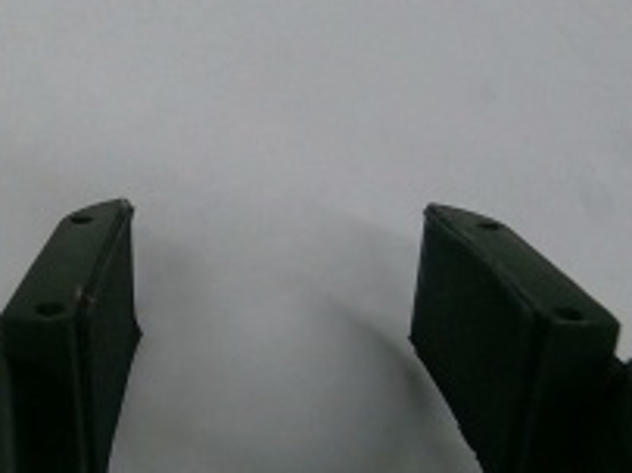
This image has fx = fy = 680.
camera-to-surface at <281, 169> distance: 12.9 cm
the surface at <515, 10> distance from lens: 17.1 cm
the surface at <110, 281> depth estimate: 7.7 cm
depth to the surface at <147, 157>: 12.3 cm
